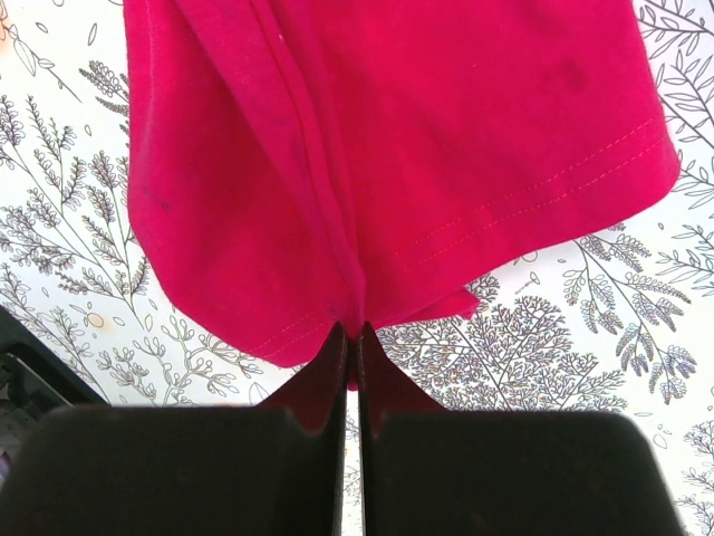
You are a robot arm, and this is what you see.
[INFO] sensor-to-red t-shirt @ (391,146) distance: 15 cm.
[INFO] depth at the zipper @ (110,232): Not in this picture.
